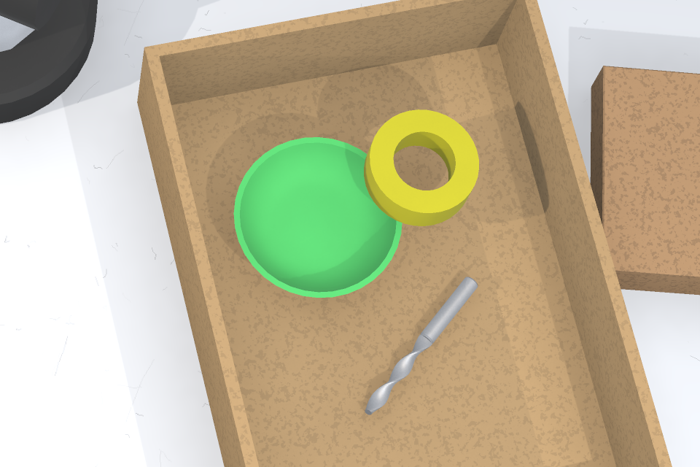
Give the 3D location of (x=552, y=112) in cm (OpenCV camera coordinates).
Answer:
(10.1, -6.1, 130.0)

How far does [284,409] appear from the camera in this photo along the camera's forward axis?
1300mm

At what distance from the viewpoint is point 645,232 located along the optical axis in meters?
1.32

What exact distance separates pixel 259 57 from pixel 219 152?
0.06 meters

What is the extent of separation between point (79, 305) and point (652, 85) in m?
0.32

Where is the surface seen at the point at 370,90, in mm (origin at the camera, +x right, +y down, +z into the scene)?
(11, -75, 1361)

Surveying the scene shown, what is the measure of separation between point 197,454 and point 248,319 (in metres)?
0.07

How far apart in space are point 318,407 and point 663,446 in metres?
0.18

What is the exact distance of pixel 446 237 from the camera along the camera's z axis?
134.0cm

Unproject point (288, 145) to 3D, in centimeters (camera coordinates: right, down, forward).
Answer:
(-3.1, -4.5, 132.4)

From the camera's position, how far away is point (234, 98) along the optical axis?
135.0 centimetres

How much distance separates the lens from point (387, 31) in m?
1.32

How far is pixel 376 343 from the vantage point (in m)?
1.32

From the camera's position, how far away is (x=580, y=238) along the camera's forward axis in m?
1.30

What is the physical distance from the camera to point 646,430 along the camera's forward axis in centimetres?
124.9

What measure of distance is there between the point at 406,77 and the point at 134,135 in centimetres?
14.7

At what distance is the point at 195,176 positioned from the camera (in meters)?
1.33

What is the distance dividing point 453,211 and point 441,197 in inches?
0.46
